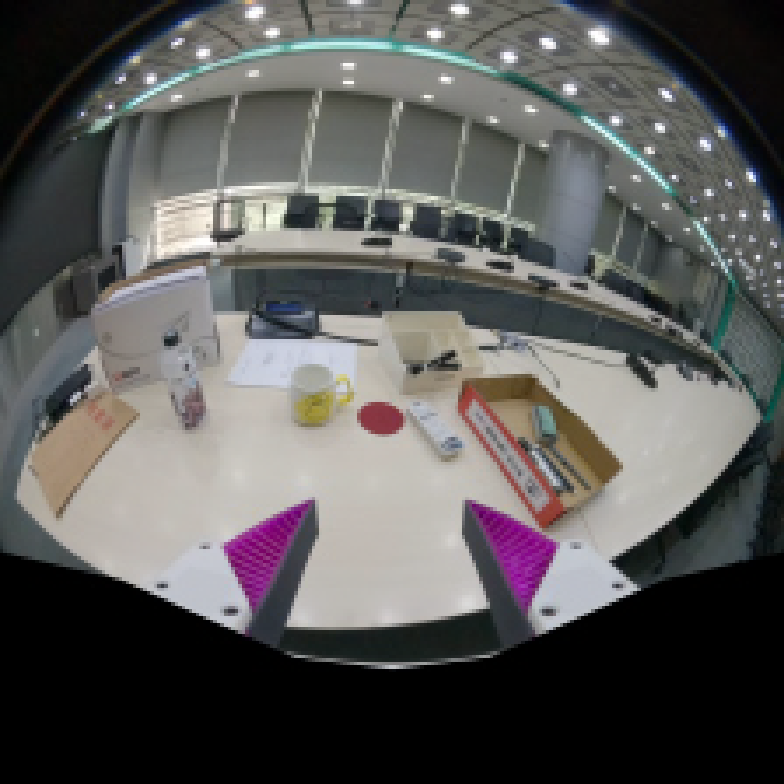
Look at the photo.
> How wide should I open the fingers to get around the yellow cup at [313, 397], in cm? Just the number.
9.6
> Which of the yellow cup at [313, 397] and the white box at [404, 337] is at the greater distance from the camera?
white box
> Quick one: depth of the plastic bottle at [176, 362], in cm? Just the number.
40.2
> Distance between the white box at [404, 337] and the yellow cup at [313, 397] please
In cm, please. Just the number.
30.1
